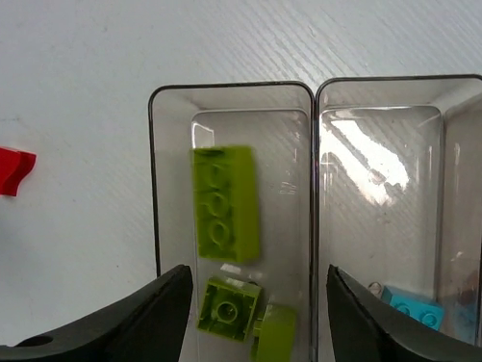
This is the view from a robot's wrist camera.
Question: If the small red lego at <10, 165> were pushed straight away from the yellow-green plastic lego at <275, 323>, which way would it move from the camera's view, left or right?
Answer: Left

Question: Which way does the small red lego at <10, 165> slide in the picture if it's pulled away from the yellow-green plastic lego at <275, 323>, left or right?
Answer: Left

